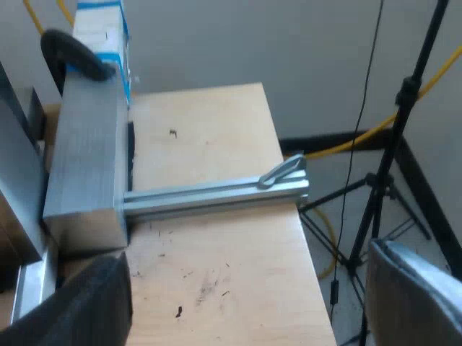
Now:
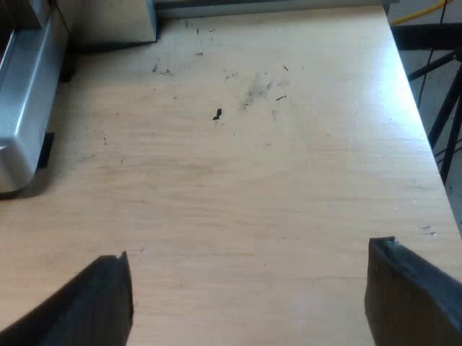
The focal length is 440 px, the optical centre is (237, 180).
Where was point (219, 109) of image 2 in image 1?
[180, 307]
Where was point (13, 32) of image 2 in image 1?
[20, 268]
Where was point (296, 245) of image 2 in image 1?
out of view
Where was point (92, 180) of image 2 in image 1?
out of view
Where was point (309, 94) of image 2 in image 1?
[246, 288]
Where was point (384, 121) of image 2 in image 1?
[301, 310]
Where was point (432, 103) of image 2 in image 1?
[359, 203]
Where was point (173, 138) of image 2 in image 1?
[146, 337]
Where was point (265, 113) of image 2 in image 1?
[215, 308]
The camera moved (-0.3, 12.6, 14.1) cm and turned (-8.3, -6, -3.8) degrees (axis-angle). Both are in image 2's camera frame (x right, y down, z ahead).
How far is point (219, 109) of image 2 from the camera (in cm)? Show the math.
Same point in image 1: (180, 307)
Lens distortion: small
Corrected for the turn = (180, 307) rotated by (8.3, 6, 3.8) degrees = (222, 237)
Parallax in y = 237 - 109 = 128 px
Pixels from centre = 237 - 180 = 57 px
Depth = (focal length × move down - pixels from centre × move ahead) / parallax = (440 × 12.6 - 57 × 14.1) / 128 = (5544 - 803.7) / 128 = 4740.3 / 128 = 37.0 cm
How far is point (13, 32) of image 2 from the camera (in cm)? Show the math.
Same point in image 1: (20, 268)
Lens distortion: small
Corrected for the turn = (20, 268) rotated by (8.3, 6, 3.8) degrees = (75, 189)
Parallax in y = 189 - 32 = 157 px
Pixels from centre = 189 - 180 = 9 px
Depth = (focal length × move down - pixels from centre × move ahead) / parallax = (440 × 12.6 - 9 × 14.1) / 157 = (5544 - 126.9) / 157 = 5417.1 / 157 = 34.5 cm
